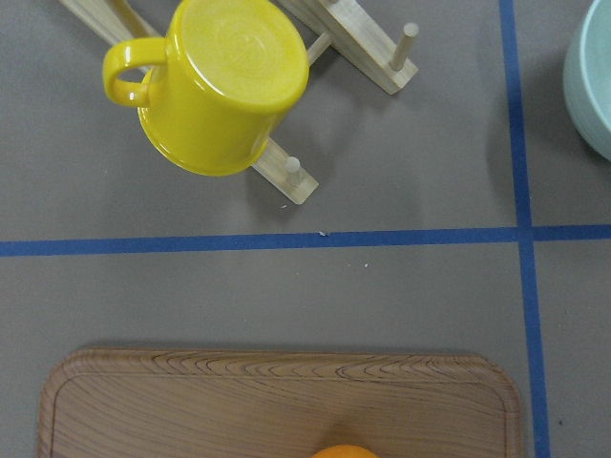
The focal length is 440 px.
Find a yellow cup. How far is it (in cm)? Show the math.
Pixel: (227, 75)
Opposite edges: (169, 27), (270, 133)
Span in the image = √((270 − 169)² + (133 − 27)²) = 146 px
Real span ≈ 6.4 cm
Distance from the camera = focal length × real span ÷ span in the image = 440 × 6.4 ÷ 146 = 19.3 cm
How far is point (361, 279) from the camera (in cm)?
29.4
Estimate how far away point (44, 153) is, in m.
0.300
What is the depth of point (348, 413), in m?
0.272
